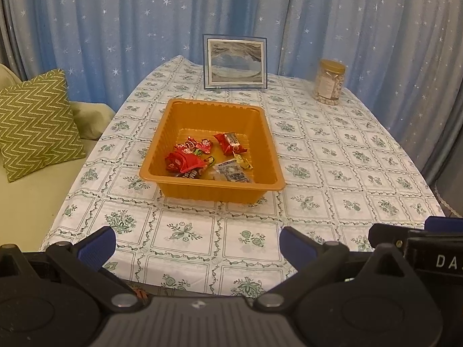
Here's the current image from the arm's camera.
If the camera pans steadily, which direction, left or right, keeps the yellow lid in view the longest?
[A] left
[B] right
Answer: B
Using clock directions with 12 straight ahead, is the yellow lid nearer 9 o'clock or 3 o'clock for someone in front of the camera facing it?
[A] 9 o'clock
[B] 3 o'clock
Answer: A
